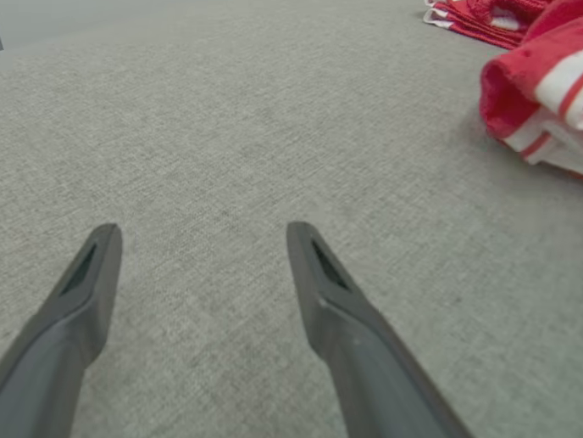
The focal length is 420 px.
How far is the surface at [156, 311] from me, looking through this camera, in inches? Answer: 4.6 inches
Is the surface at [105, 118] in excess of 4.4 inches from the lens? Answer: yes
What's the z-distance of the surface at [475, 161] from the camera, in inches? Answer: 8.0 inches
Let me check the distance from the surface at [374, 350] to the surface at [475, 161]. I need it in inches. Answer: 6.1 inches
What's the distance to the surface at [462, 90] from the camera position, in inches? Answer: 10.1 inches
